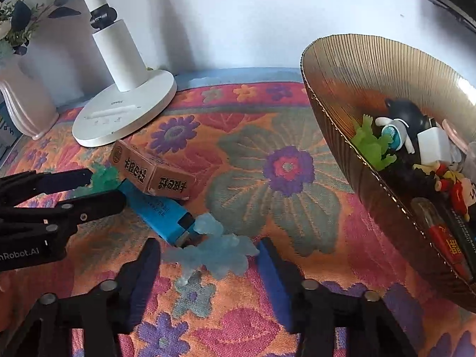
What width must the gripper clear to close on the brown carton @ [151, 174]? About 1.9 cm
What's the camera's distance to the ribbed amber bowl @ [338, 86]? About 14.9 cm
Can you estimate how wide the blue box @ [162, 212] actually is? About 2.3 cm
